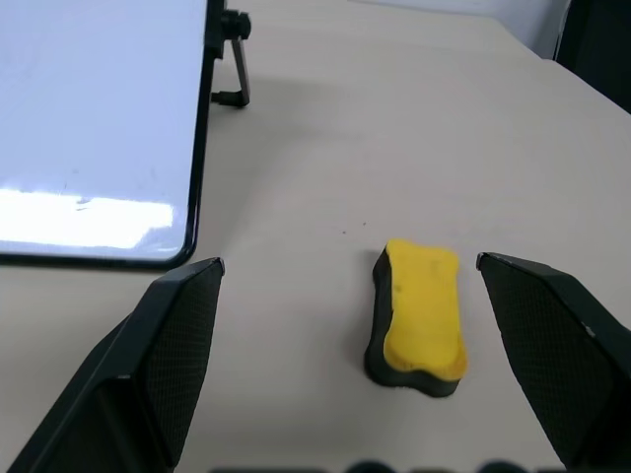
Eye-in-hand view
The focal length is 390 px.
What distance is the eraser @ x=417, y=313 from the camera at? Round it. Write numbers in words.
Six inches
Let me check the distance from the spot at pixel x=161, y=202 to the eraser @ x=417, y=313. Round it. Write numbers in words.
Five inches
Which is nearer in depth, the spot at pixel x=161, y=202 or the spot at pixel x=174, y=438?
The spot at pixel x=174, y=438
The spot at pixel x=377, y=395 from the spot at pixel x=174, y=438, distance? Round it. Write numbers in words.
Four inches
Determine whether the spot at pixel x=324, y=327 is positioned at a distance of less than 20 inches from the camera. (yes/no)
Yes
